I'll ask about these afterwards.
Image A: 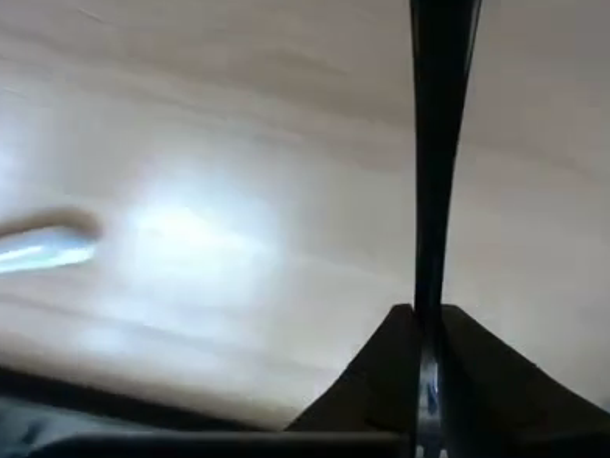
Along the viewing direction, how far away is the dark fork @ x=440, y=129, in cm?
9
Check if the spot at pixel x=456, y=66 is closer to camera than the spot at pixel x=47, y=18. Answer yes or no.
yes
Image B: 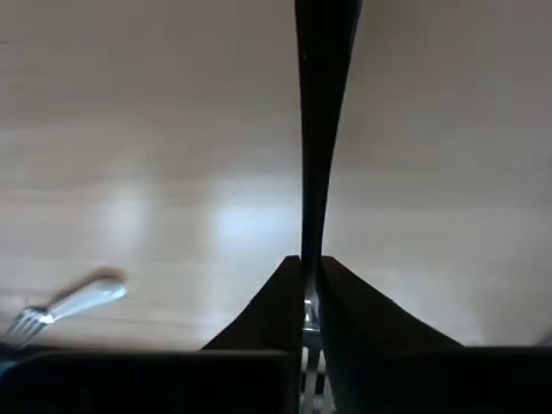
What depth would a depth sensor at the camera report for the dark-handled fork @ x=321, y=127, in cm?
9
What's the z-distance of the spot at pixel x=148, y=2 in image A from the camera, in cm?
13
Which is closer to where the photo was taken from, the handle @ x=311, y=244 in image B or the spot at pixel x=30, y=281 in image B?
handle @ x=311, y=244 in image B
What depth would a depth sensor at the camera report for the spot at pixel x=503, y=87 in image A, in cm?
12
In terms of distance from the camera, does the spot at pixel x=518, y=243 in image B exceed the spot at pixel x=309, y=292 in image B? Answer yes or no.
yes
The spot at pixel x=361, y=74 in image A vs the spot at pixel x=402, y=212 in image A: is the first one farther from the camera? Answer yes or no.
no
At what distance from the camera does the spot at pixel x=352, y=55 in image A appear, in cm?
13
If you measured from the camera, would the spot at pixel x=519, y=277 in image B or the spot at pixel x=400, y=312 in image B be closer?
spot at pixel x=400, y=312 in image B
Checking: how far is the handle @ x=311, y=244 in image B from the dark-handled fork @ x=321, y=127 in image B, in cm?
3
